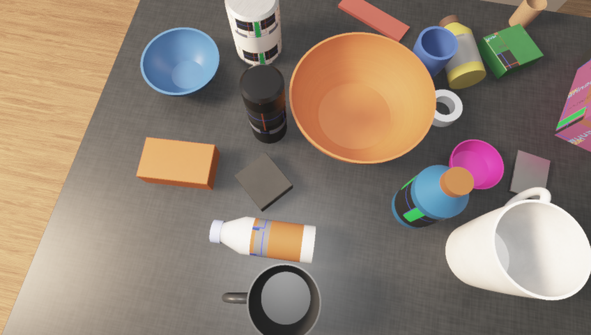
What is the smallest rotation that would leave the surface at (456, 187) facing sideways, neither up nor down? 90 deg
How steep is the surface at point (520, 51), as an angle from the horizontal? 0 deg
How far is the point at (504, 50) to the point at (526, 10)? 7.6 cm
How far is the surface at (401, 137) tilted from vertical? 37 deg
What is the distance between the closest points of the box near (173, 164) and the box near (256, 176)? 3.1 cm
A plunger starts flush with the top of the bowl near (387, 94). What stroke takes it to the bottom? 6.6 cm
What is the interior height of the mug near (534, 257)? 12.3 cm
